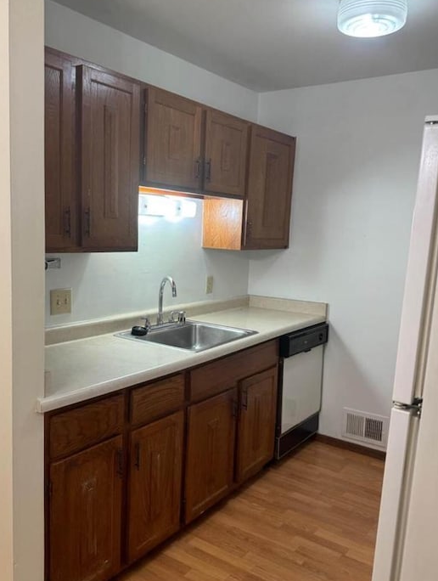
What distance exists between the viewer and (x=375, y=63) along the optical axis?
2.78 m

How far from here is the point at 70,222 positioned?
1883 mm

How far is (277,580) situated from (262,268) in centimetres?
208

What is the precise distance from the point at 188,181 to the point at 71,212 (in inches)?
29.6

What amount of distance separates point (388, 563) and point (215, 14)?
213cm

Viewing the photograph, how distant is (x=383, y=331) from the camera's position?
10.3ft

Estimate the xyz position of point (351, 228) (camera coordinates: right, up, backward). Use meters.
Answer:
(0.86, 0.40, -3.22)

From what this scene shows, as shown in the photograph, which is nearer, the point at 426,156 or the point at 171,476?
the point at 426,156

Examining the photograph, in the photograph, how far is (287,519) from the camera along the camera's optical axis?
2.50 m

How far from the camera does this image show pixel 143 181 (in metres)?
2.19

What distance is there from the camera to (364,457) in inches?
128

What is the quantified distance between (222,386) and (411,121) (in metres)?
1.94

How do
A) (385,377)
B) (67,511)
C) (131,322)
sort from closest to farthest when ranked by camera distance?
(67,511) < (131,322) < (385,377)

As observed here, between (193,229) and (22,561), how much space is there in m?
2.01

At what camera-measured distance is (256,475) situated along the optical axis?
2.92m

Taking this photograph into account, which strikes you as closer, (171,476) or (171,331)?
(171,476)

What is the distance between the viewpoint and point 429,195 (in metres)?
1.33

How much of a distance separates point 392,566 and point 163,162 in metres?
1.80

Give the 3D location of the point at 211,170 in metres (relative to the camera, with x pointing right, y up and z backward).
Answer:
(-0.04, 0.64, -2.61)

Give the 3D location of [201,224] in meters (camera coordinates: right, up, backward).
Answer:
(-0.11, 0.42, -3.12)

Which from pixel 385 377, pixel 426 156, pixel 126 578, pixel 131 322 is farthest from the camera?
pixel 385 377

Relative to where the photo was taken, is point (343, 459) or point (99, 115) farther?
point (343, 459)

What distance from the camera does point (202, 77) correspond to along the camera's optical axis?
2.94 metres
